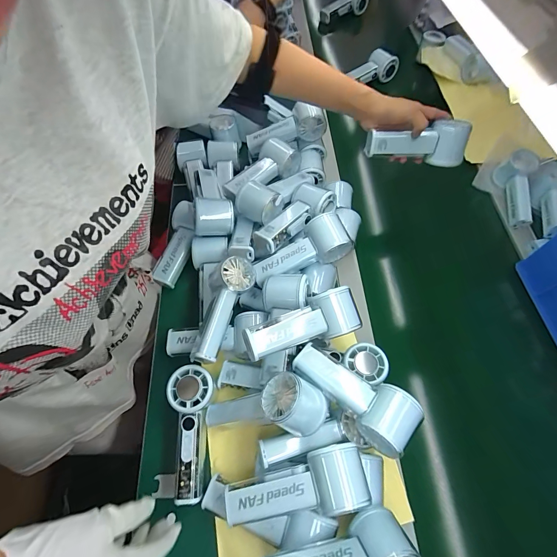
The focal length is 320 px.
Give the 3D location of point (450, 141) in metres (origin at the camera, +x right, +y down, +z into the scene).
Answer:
(0.259, -0.205, 0.471)

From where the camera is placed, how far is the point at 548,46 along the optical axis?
0.489 feet

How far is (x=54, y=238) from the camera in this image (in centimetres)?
19.9

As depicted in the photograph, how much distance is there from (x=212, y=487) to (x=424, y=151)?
0.551 metres

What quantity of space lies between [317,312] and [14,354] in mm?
293

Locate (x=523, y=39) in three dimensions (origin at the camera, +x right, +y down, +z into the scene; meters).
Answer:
(0.126, -0.123, 0.162)

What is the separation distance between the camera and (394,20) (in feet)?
3.437

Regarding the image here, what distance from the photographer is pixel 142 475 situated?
40.5 centimetres

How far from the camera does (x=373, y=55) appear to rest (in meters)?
0.772

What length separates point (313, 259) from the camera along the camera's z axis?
1.614 feet

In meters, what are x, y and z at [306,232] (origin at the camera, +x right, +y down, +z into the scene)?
(0.043, -0.071, 0.482)

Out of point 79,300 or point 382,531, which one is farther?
point 382,531

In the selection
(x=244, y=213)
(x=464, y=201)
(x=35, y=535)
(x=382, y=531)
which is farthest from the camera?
(x=464, y=201)

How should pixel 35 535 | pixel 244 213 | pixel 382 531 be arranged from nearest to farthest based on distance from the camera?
pixel 35 535 < pixel 382 531 < pixel 244 213

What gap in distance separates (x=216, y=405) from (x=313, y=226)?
0.957 ft

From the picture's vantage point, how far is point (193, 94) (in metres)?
0.357

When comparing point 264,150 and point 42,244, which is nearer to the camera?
point 42,244

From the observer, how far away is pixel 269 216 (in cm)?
50.0

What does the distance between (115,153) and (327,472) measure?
1.163 ft

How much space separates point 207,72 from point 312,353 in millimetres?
347

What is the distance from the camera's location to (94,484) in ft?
2.913

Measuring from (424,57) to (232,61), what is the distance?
2.034 feet

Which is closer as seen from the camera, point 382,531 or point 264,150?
point 382,531
